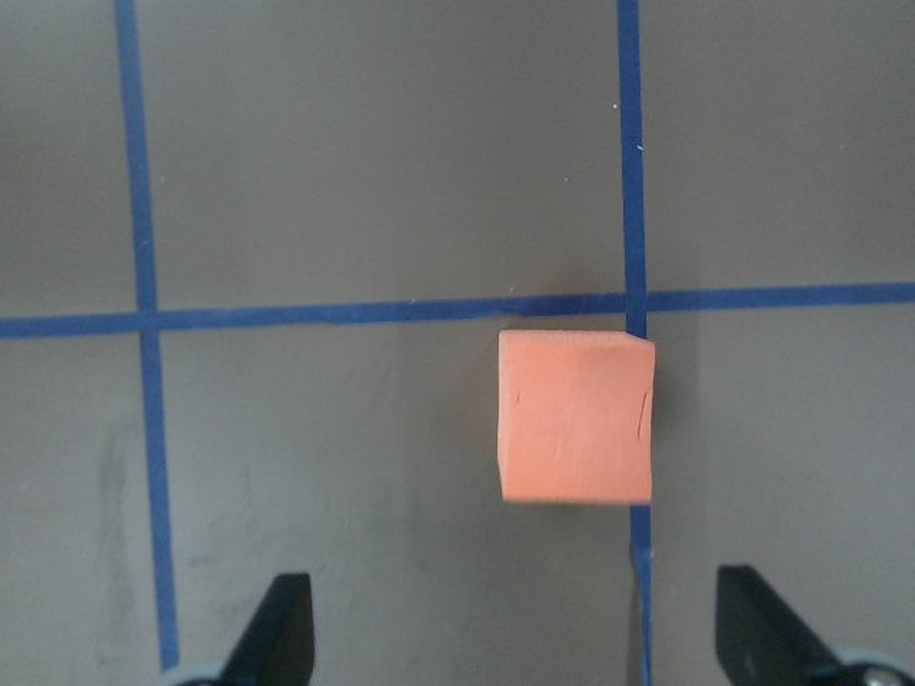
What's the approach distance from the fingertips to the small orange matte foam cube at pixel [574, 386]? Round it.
Approximately 0.11 metres.
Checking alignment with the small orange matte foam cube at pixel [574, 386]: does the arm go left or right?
Right.
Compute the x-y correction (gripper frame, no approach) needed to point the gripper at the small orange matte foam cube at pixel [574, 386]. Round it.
Right: 0.03 metres, up: 0.03 metres.
